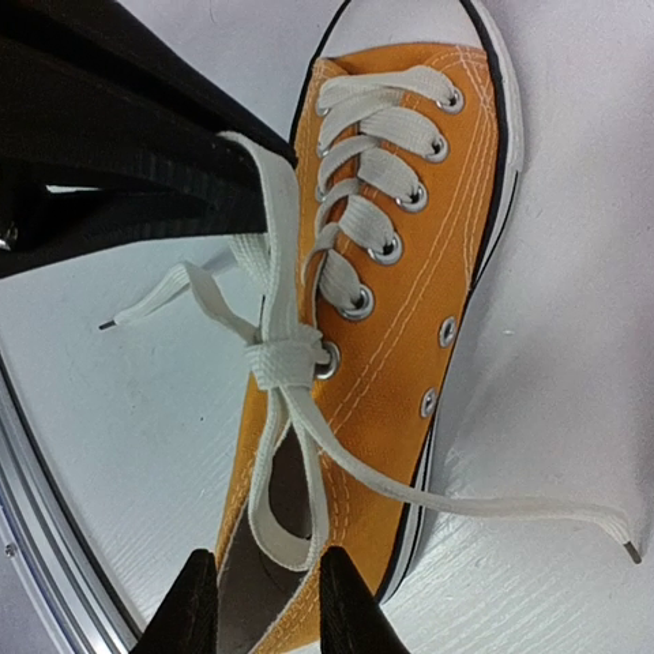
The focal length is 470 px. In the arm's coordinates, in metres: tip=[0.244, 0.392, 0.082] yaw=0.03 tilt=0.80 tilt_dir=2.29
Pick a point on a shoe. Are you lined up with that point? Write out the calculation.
Shoe: at (375, 251)
Where the gripper would land if lowered vertically: (306, 547)
Error right in the picture ≈ 0.013 m
Error up in the picture ≈ 0.074 m
Picture right, in the arm's axes = (cos(yaw), sin(yaw)) = (cos(0.03), sin(0.03)) = (1.000, 0.030)
Picture up, in the arm's axes = (-sin(yaw), cos(yaw)) = (-0.030, 1.000)
Move = error right × picture right + error up × picture up = 0.013 × (1.000, 0.030) + 0.074 × (-0.030, 1.000) = (0.011, 0.074) m
New position = tip + move = (0.244, 0.392) + (0.011, 0.074) = (0.255, 0.466) m
Length of the move = √(0.011² + 0.074²) = 0.075 m
Lined up (within 0.02 m)? 0.075 ≥ 0.02, so no
